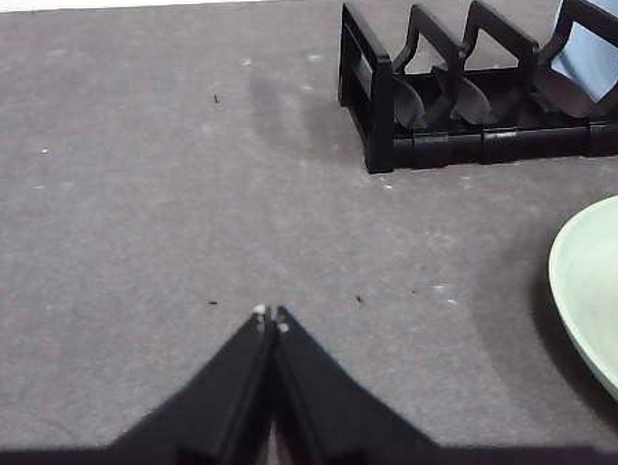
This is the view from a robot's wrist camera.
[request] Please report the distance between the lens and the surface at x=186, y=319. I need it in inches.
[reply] 11.7
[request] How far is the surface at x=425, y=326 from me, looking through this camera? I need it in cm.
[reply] 29.8
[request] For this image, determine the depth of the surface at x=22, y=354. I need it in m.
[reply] 0.279
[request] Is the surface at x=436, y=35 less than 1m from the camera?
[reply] Yes
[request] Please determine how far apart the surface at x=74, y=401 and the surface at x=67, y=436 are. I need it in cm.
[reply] 1.7
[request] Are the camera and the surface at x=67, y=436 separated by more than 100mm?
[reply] Yes
